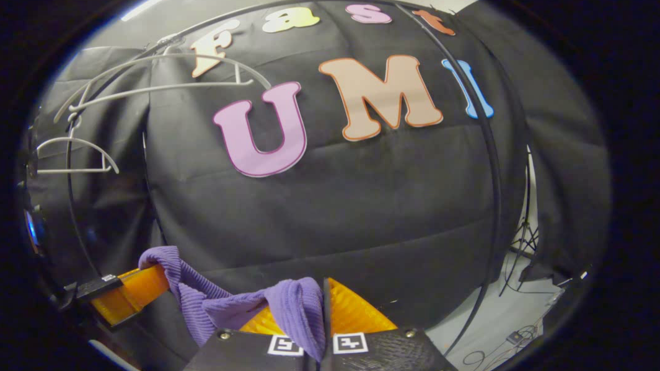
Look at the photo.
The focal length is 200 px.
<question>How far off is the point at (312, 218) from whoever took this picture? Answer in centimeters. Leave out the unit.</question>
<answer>54.4</answer>
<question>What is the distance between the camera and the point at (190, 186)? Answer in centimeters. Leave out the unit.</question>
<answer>51.9</answer>
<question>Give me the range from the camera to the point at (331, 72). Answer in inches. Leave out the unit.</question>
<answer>19.5</answer>
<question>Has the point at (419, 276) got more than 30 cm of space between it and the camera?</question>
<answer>Yep.</answer>
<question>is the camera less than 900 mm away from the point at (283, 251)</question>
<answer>Yep.</answer>
